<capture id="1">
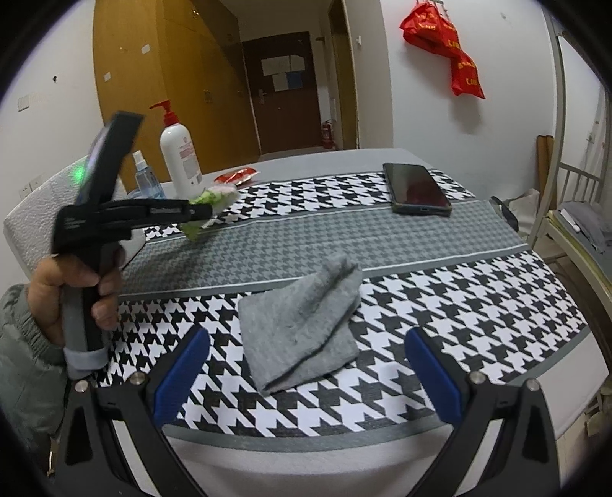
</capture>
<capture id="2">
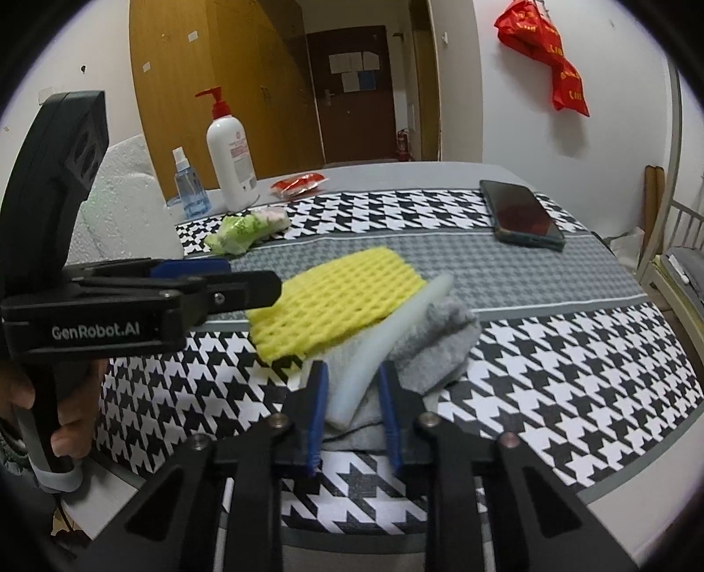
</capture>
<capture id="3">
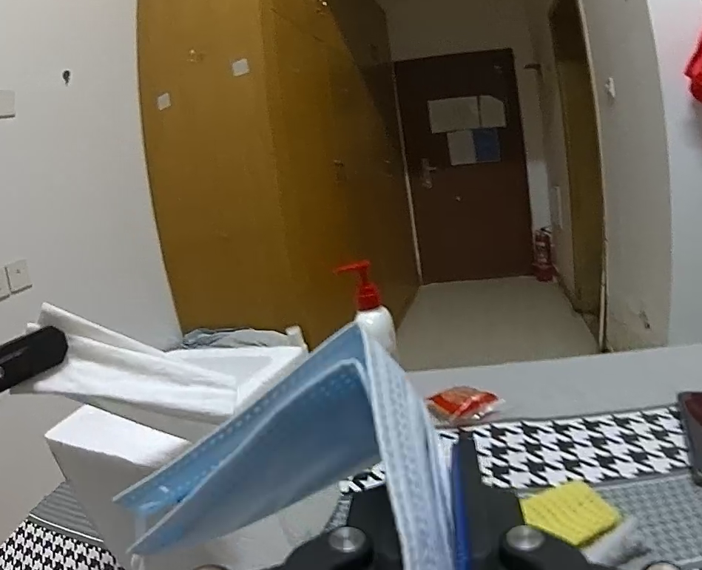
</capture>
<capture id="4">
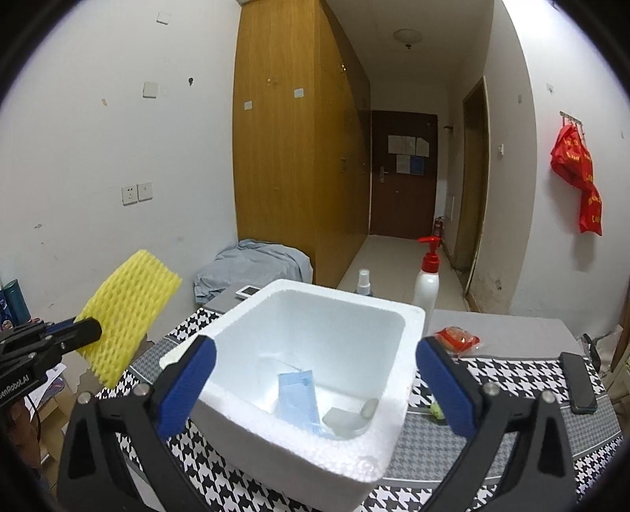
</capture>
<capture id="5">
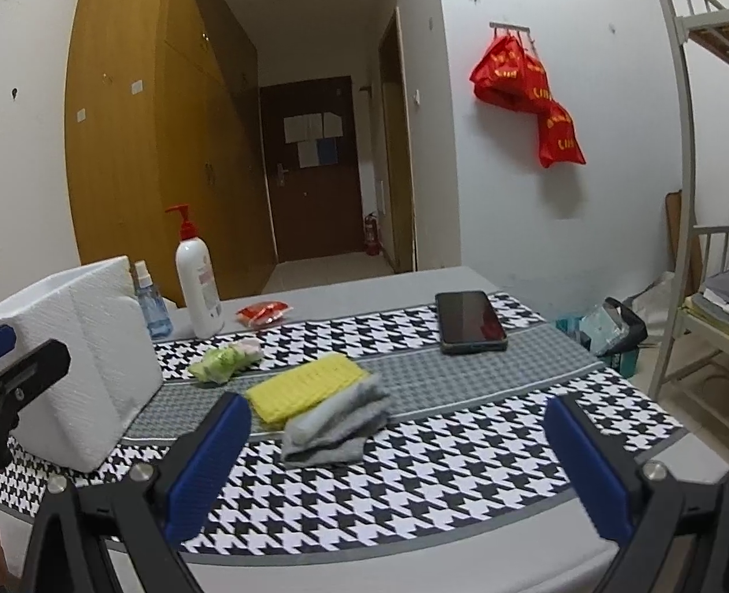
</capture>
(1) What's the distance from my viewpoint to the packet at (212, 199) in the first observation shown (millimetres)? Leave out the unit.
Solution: 250
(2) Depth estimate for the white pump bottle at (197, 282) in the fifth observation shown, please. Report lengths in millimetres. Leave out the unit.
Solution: 471
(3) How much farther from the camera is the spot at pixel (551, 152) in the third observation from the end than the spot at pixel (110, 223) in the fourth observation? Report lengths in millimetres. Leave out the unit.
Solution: 2408
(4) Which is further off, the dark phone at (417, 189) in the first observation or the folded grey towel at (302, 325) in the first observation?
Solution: dark phone
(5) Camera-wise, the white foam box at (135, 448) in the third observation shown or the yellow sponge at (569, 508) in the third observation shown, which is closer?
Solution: white foam box
